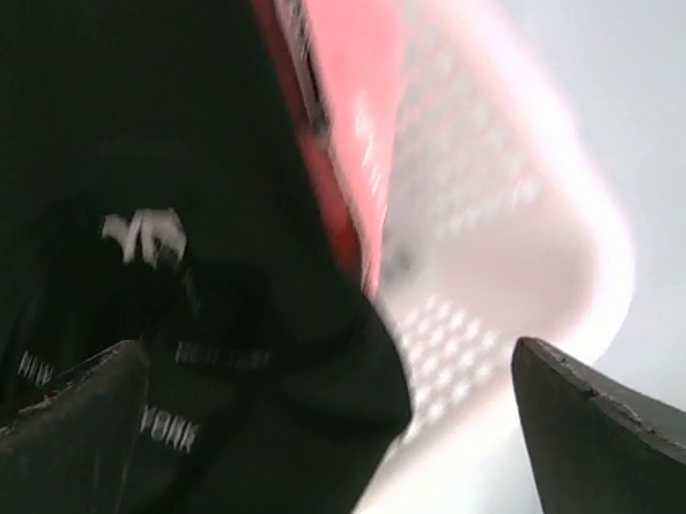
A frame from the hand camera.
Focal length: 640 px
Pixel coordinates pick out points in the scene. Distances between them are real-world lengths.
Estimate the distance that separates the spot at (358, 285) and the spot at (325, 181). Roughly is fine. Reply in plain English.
The direct distance between the spot at (358, 285) and the spot at (325, 181) works out to 3 centimeters.
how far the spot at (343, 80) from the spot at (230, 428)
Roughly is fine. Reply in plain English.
The distance separating the spot at (343, 80) and the spot at (230, 428) is roughly 11 centimeters.
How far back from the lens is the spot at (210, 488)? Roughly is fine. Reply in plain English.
The spot at (210, 488) sits 19 centimeters from the camera.
